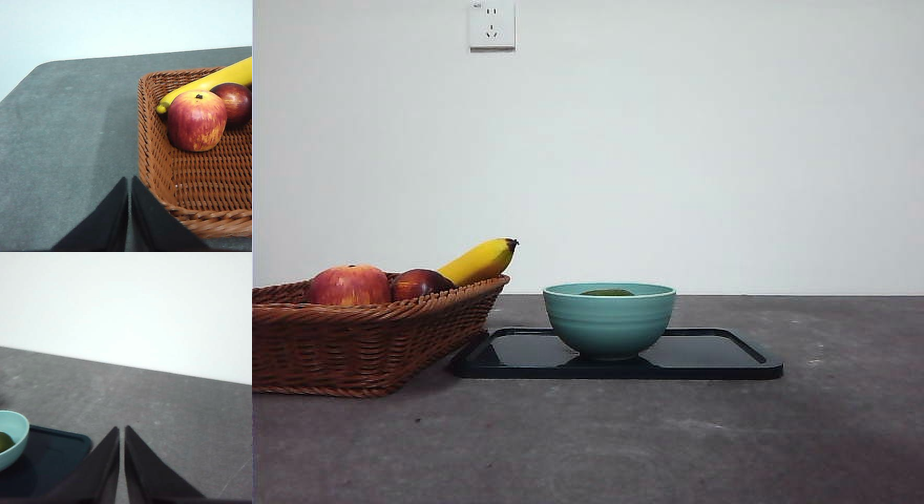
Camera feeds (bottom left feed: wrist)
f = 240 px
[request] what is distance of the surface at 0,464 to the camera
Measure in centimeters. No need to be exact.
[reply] 33 centimeters
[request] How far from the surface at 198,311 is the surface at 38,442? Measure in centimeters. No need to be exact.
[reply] 52 centimeters
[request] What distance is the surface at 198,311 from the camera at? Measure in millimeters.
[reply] 653 millimeters
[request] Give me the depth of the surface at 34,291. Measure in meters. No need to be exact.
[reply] 0.74 meters
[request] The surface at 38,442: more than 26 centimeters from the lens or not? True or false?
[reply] True
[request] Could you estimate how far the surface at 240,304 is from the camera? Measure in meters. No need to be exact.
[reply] 0.62 meters
